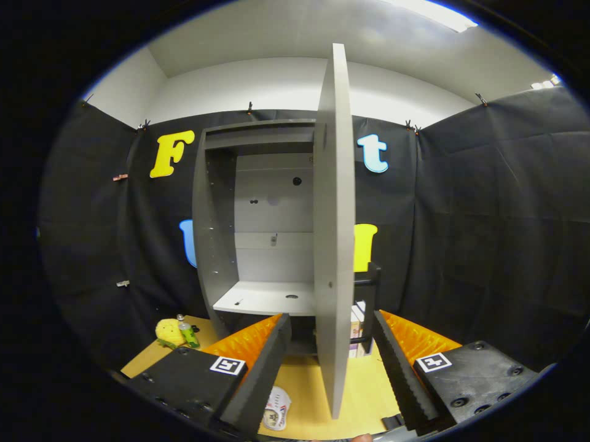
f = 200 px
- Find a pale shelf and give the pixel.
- <266, 298>
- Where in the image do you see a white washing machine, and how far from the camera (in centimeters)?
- Not in view
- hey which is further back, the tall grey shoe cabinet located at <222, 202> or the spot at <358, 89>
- The spot at <358, 89>
